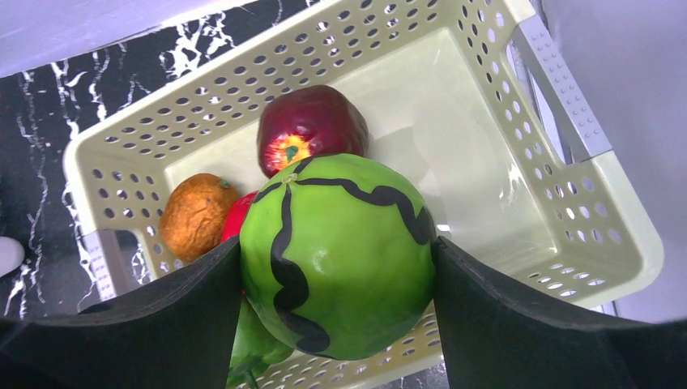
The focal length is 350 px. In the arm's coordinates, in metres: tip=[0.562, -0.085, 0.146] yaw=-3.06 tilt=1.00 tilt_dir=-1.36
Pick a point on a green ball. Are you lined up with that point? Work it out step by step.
Green ball: at (340, 252)
Where the gripper would land if it went straight down: (339, 243)
Offset right in the image ≈ 0.009 m
Offset up in the image ≈ -0.003 m
Image right, in the arm's axes = (cos(yaw), sin(yaw)) = (cos(-3.06), sin(-3.06)) = (-0.997, -0.082)
Image up, in the arm's axes = (-sin(yaw), cos(yaw)) = (0.082, -0.997)
Move = offset right × image right + offset up × image up = 0.009 × (-0.997, -0.082) + (-0.003) × (0.082, -0.997) = (-0.009, 0.002) m
Goal = tip + move = (0.562, -0.085) + (-0.009, 0.002) = (0.553, -0.083) m
Distance to move = √((-0.009)² + 0.002²) = 0.009 m
Lined up (within 0.02 m)? 0.009 < 0.02, so yes
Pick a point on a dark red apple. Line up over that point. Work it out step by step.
Dark red apple: at (312, 125)
Where the gripper would land if it went straight down: (339, 243)
Offset right in the image ≈ -0.023 m
Offset up in the image ≈ 0.066 m
Image right, in the arm's axes = (cos(yaw), sin(yaw)) = (cos(-3.06), sin(-3.06)) = (-0.997, -0.082)
Image up, in the arm's axes = (-sin(yaw), cos(yaw)) = (0.082, -0.997)
Move = offset right × image right + offset up × image up = -0.023 × (-0.997, -0.082) + 0.066 × (0.082, -0.997) = (0.028, -0.064) m
Goal = tip + move = (0.562, -0.085) + (0.028, -0.064) = (0.590, -0.149) m
Distance to move = √(0.028² + (-0.064)²) = 0.070 m
Lined up before the move (within 0.02 m)? 0.070 ≥ 0.02, so no
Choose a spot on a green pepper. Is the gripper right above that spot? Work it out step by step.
Green pepper: at (252, 349)
Where the gripper would land if it went straight down: (339, 243)
Offset right in the image ≈ -0.068 m
Offset up in the image ≈ -0.066 m
Image right, in the arm's axes = (cos(yaw), sin(yaw)) = (cos(-3.06), sin(-3.06)) = (-0.997, -0.082)
Image up, in the arm's axes = (-sin(yaw), cos(yaw)) = (0.082, -0.997)
Move = offset right × image right + offset up × image up = -0.068 × (-0.997, -0.082) + (-0.066) × (0.082, -0.997) = (0.062, 0.071) m
Goal = tip + move = (0.562, -0.085) + (0.062, 0.071) = (0.624, -0.014) m
Distance to move = √(0.062² + 0.071²) = 0.094 m
Lined up (within 0.02 m)? 0.094 ≥ 0.02, so no
